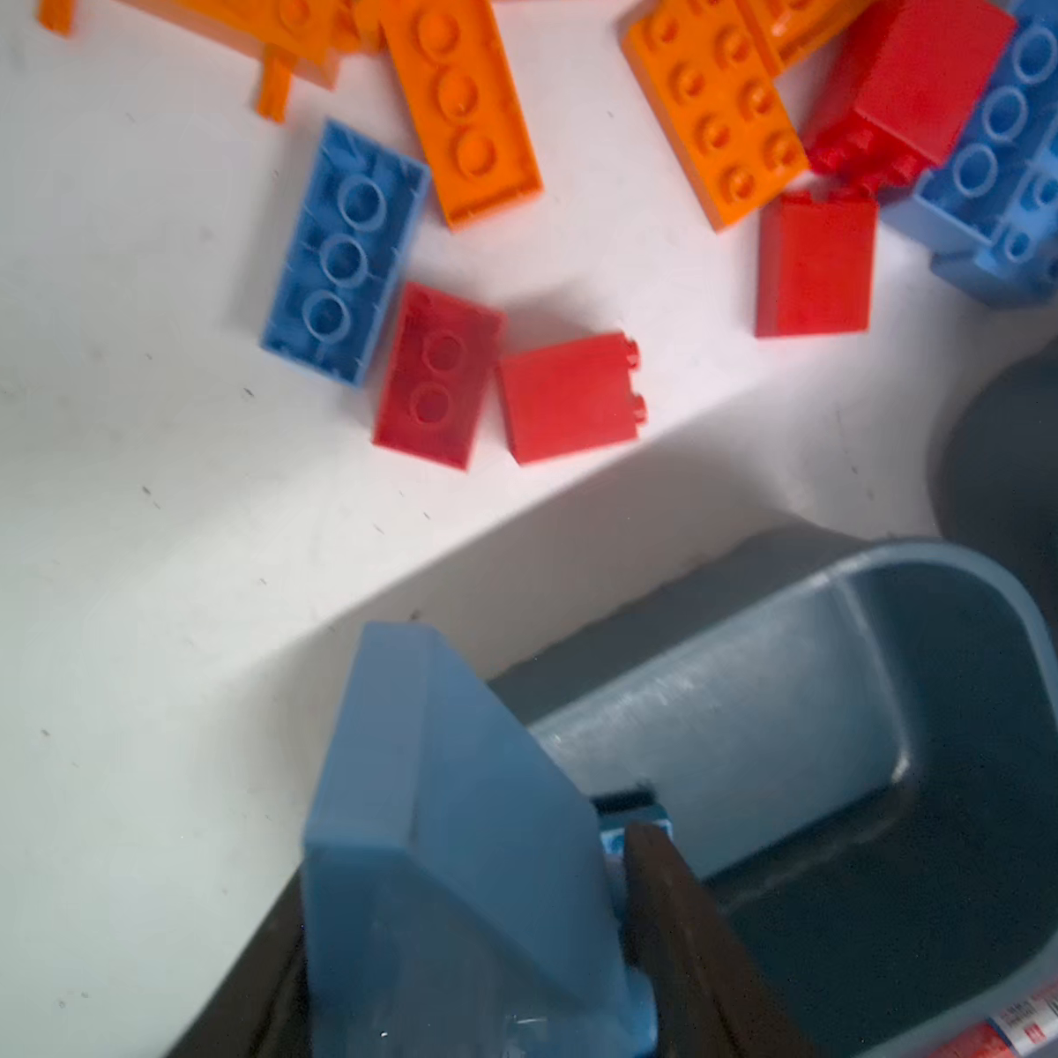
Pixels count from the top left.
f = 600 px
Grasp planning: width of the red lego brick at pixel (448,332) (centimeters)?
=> 3.0 centimeters.
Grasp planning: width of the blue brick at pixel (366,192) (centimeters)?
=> 3.3 centimeters.
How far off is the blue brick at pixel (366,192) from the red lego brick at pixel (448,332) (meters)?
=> 0.044 meters.
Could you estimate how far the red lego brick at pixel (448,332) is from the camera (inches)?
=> 7.2 inches.
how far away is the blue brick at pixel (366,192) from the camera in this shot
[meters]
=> 0.176 meters.
